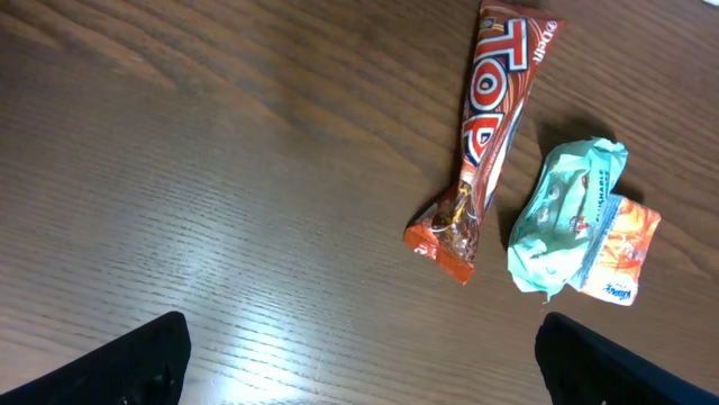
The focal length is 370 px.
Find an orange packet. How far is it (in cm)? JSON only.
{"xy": [518, 33], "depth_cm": 21.4}
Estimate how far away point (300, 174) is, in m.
0.238
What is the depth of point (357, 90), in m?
0.233
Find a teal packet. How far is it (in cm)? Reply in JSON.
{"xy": [557, 224], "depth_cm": 24.6}
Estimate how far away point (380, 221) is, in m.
0.254
